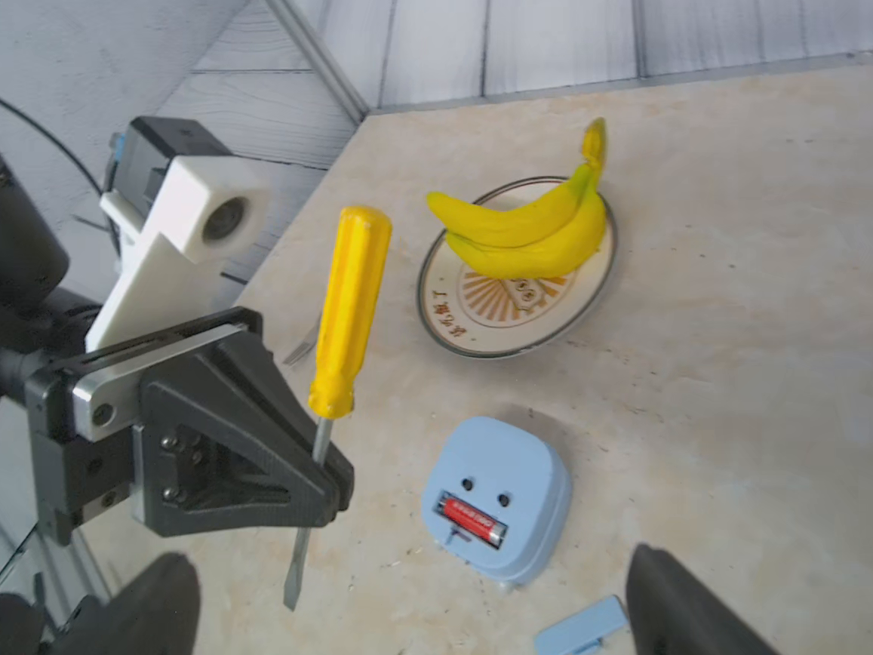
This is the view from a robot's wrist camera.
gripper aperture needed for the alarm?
9.4 centimeters
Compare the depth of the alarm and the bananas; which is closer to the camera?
the alarm
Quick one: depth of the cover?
29.9 centimeters
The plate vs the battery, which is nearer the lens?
the battery
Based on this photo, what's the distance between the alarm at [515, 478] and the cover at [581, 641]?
9.0 centimeters
